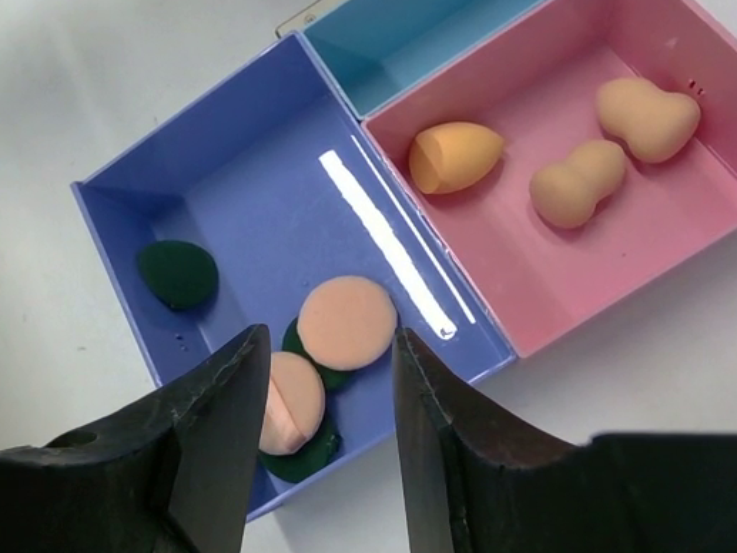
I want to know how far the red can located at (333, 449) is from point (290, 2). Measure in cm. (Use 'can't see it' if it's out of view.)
can't see it

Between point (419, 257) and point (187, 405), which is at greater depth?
point (419, 257)

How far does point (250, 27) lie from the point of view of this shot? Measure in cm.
42.0

